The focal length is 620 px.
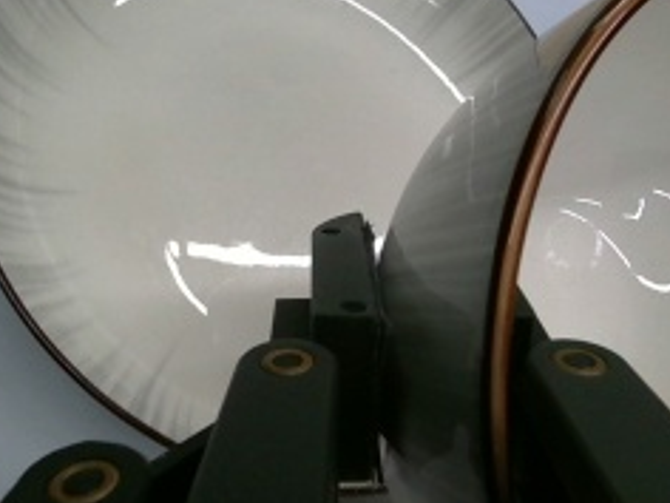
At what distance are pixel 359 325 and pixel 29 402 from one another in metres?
0.10

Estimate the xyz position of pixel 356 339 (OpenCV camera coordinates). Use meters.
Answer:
(0.003, 0.011, 0.077)

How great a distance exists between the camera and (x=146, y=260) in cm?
15.6

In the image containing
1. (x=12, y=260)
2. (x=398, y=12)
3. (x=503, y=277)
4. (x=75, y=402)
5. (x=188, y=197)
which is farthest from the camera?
(x=398, y=12)

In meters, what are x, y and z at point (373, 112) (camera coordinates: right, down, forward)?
(0.013, -0.046, 0.205)

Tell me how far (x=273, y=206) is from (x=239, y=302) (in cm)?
3.2

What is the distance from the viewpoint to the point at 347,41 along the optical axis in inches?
8.07

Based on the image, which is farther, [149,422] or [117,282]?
[117,282]

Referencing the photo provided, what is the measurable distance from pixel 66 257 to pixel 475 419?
11.2 centimetres

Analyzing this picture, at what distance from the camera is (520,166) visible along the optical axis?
0.06 metres

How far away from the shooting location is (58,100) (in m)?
0.15

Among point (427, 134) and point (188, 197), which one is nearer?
point (188, 197)

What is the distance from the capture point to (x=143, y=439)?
150 mm

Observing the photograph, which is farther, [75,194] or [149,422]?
[75,194]

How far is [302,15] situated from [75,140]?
85 millimetres

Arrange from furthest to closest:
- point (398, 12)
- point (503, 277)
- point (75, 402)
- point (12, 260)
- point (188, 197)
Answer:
1. point (398, 12)
2. point (188, 197)
3. point (75, 402)
4. point (12, 260)
5. point (503, 277)

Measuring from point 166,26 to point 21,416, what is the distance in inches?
4.36

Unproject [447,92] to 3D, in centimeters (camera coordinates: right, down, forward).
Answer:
(3.9, -5.6, 21.7)

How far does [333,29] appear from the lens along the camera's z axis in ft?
0.67

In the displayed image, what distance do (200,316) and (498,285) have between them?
0.11 metres

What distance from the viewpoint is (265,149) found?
0.18 meters

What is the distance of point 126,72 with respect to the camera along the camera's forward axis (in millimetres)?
168

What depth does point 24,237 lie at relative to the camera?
13.3 centimetres
